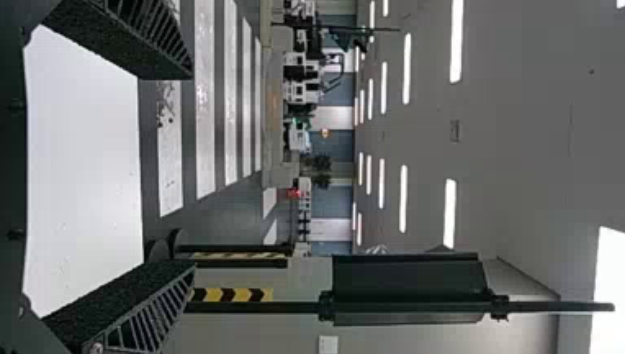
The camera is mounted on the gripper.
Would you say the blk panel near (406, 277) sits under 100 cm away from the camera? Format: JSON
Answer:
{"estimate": false}
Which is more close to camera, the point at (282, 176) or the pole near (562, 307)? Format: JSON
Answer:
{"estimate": "pole near (562, 307)"}
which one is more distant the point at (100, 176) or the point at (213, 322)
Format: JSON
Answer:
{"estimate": "point at (213, 322)"}
